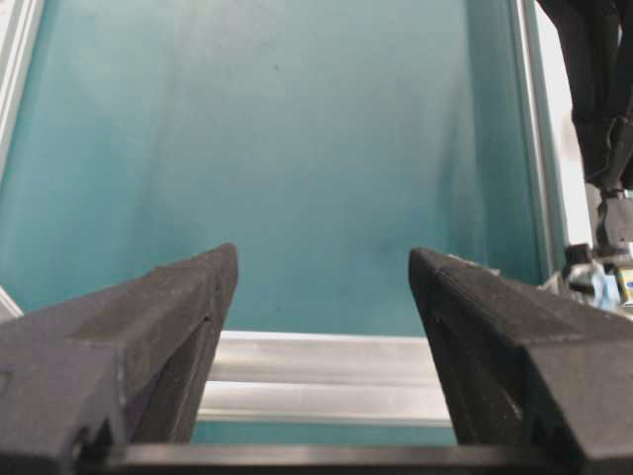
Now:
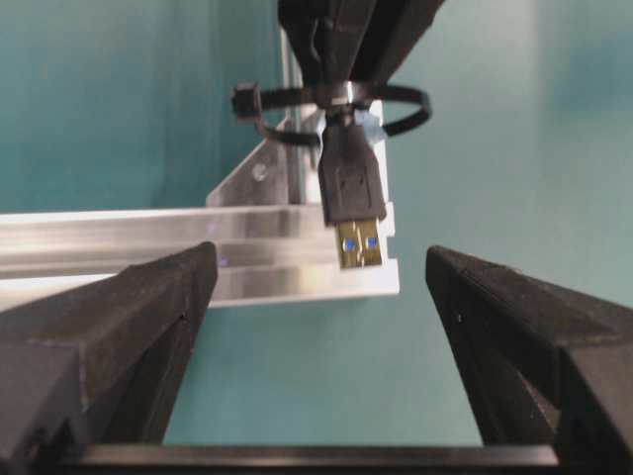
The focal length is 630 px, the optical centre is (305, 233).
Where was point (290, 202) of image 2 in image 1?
hidden
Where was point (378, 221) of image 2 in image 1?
out of view
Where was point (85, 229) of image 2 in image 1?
[401, 351]
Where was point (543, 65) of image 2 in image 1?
out of view
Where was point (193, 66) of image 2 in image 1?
[465, 227]
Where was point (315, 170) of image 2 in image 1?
hidden
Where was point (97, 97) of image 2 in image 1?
[391, 249]
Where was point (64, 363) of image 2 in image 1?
on the gripper
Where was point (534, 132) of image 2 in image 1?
out of view
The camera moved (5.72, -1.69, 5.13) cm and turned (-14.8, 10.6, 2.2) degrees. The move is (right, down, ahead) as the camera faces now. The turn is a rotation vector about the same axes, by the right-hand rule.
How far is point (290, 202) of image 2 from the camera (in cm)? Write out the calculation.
Same point in image 1: hidden, so can't triangulate
Depth ≈ 20.1 cm
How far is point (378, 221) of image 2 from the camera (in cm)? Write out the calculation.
Same point in image 1: out of view, so can't triangulate
Depth ≈ 17.2 cm
